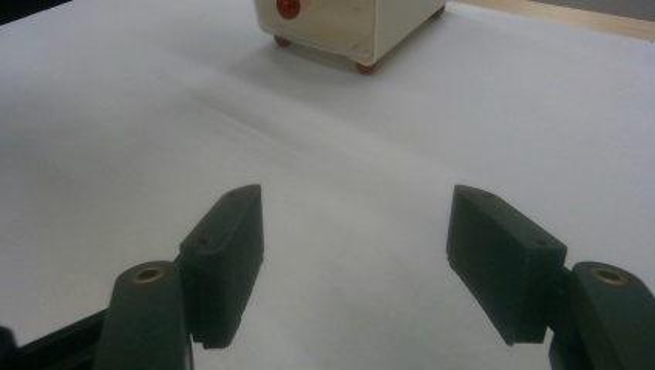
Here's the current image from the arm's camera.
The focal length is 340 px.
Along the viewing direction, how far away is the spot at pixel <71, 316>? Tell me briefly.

The spot at pixel <71, 316> sits about 160 mm away.

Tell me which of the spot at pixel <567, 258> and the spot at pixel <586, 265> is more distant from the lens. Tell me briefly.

I think the spot at pixel <567, 258>.

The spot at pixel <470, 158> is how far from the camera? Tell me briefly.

It's roughly 211 mm from the lens.

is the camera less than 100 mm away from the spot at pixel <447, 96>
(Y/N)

N

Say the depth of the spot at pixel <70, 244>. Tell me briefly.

Maybe 187 mm.

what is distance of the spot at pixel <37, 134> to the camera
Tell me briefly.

I'd estimate 251 mm.

